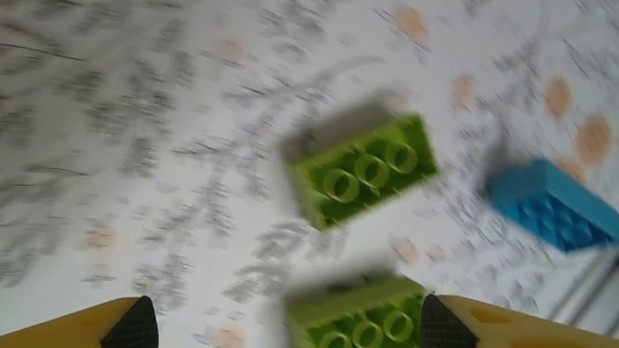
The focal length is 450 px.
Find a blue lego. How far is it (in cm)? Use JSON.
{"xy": [554, 205], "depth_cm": 22.6}
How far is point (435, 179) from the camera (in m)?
0.23
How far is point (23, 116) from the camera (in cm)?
17.3
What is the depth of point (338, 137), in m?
0.21
